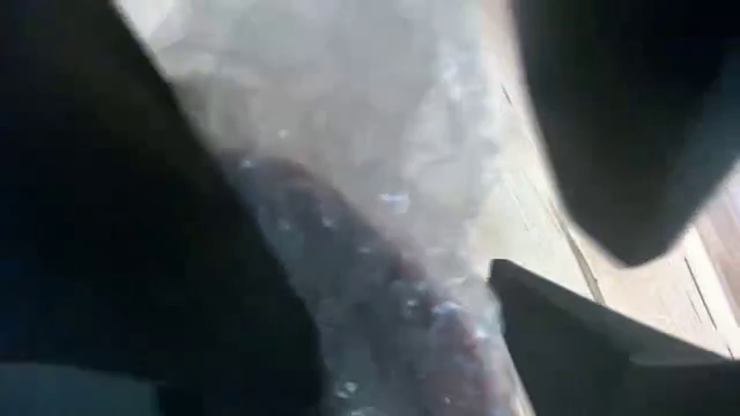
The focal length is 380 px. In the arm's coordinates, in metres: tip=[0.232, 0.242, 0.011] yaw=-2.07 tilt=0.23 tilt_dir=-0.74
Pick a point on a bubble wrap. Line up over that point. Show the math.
Bubble wrap: at (393, 288)
Where the gripper would land: (399, 258)
Offset right in the picture ≈ -0.003 m
Offset up in the picture ≈ -0.009 m
Picture right, in the arm's axes = (cos(yaw), sin(yaw)) = (cos(-2.07), sin(-2.07)) = (-0.479, -0.878)
Picture up, in the arm's axes = (-sin(yaw), cos(yaw)) = (0.878, -0.479)
Move = offset right × picture right + offset up × picture up = -0.003 × (-0.479, -0.878) + (-0.009) × (0.878, -0.479) = (-0.006, 0.007) m
Target = tip + move = (0.232, 0.242) + (-0.006, 0.007) = (0.226, 0.249) m
Length of the move = √((-0.006)² + 0.007²) = 0.009 m
Lined up before the move (within 0.02 m)? 0.009 < 0.02, so yes
